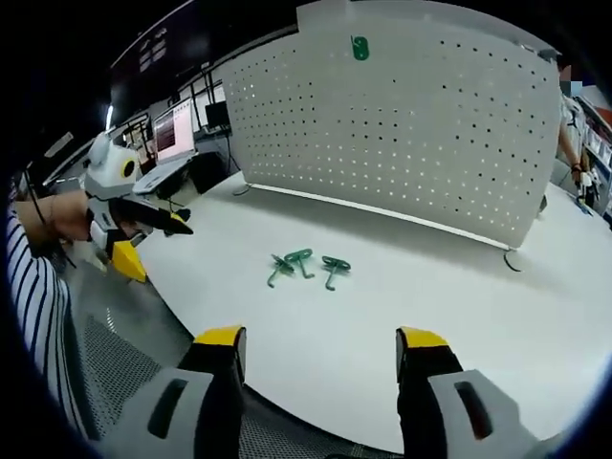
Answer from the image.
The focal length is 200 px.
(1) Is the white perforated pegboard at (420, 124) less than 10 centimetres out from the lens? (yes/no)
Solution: no
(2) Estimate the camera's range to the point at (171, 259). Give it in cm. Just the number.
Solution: 34.8
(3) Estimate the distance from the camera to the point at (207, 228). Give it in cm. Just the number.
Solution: 42.4
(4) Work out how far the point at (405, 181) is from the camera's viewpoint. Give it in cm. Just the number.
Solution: 32.7
